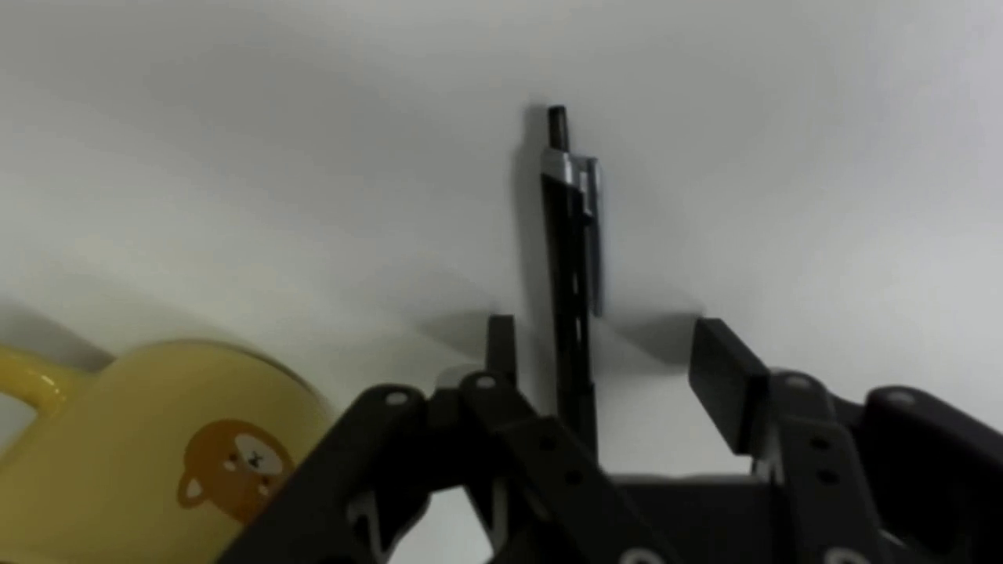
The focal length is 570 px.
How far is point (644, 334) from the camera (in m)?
0.172
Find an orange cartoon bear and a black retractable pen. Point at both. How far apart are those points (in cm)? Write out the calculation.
Orange cartoon bear: at (238, 463), depth ≈ 13.7 cm
Black retractable pen: at (569, 171), depth ≈ 14.8 cm
Offset in the image plane ≈ 10.7 cm
Depth offset = 14.8 - 13.7 = 1.1 cm
Total distance = √(offset in the image plane² + depth offset²) = √(10.7² + 1.1²) = 10.8 cm
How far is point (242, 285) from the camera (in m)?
0.168
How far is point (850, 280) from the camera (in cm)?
16.4
